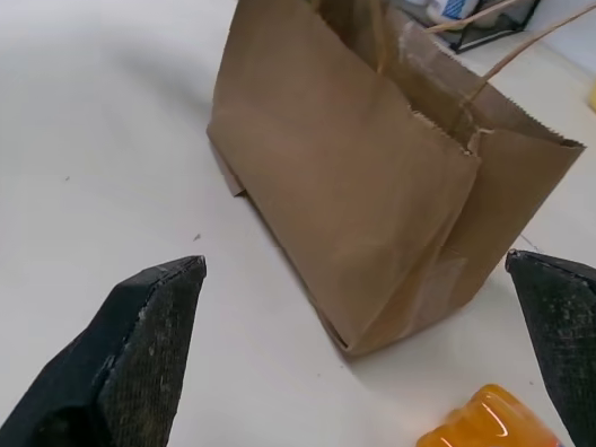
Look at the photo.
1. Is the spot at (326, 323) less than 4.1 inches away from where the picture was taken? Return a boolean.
False
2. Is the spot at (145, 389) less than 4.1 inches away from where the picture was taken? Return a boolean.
True
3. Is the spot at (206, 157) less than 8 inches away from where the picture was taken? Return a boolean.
False
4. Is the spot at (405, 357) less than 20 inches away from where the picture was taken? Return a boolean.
True
